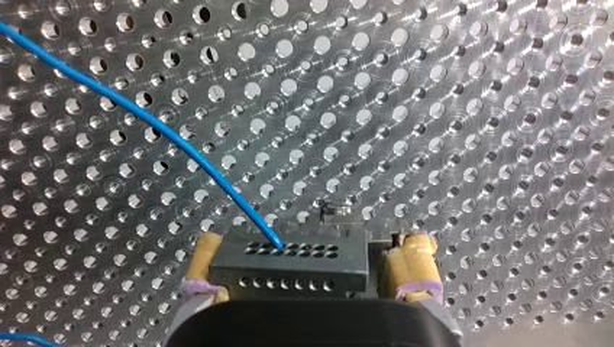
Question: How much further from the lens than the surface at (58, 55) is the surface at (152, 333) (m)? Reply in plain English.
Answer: The gap is 0.072 m.

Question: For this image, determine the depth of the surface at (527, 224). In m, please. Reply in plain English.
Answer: It's roughly 0.268 m from the lens.

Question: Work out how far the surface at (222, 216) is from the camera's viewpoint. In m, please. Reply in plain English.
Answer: I'd estimate 0.268 m.

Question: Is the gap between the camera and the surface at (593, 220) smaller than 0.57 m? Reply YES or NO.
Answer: YES

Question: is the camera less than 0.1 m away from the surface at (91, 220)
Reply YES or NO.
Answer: NO

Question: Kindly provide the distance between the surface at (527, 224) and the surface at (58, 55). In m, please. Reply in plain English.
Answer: About 0.285 m, straight-line.

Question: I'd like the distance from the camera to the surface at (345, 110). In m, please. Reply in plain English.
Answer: 0.242 m from the camera.

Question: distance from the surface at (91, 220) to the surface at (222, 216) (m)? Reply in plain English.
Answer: I get 0.081 m.

